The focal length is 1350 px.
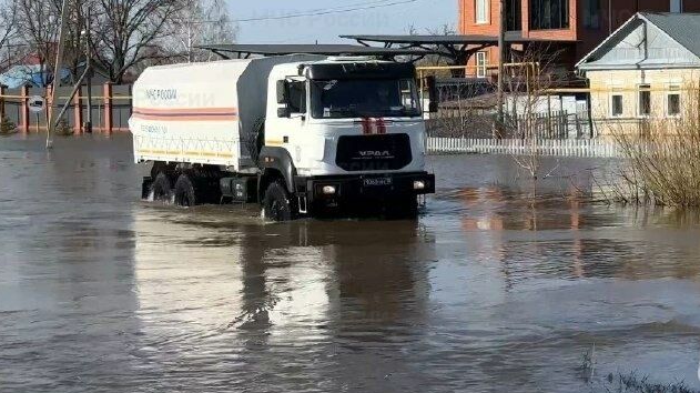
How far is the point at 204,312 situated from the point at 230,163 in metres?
11.2

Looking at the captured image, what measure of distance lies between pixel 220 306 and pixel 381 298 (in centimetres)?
171

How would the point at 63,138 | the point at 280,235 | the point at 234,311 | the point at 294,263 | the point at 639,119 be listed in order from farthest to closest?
the point at 63,138, the point at 639,119, the point at 280,235, the point at 294,263, the point at 234,311

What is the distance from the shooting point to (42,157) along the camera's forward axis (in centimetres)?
4856

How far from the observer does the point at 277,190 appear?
74.4 feet

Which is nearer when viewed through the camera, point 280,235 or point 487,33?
point 280,235

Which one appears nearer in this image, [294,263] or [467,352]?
[467,352]

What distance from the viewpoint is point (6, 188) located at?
32.8 metres

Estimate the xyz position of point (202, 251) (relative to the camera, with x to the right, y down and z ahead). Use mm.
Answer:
(-2046, 761, 18776)

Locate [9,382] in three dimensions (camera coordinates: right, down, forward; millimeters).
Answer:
(-2518, 1374, 10025)

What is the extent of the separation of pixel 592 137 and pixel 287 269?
28138 mm

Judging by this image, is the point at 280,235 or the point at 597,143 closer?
the point at 280,235

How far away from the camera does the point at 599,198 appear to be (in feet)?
85.8

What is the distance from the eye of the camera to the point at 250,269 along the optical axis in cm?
1675

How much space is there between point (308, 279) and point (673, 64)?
4018 centimetres

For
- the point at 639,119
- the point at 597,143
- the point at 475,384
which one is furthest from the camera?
the point at 597,143

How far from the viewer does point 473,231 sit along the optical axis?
828 inches

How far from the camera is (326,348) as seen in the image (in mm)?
11269

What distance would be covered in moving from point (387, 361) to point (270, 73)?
13.3 m

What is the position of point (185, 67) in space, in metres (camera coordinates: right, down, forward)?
(-3.25, -2.56, 26.73)

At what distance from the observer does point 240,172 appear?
79.6 ft

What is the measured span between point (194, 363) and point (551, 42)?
2367 inches

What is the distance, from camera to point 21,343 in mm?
11719
